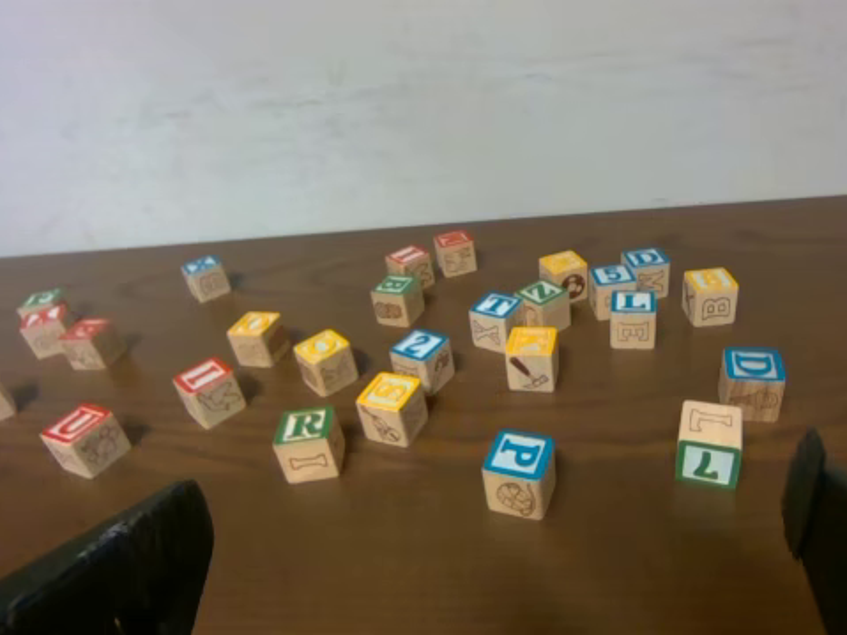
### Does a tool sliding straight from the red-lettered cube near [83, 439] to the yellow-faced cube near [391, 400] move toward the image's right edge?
yes

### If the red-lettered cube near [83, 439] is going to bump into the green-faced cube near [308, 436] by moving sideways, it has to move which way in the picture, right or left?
right

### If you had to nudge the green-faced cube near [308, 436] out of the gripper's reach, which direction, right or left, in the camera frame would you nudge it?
left

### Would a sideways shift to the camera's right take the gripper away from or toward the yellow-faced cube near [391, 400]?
away from

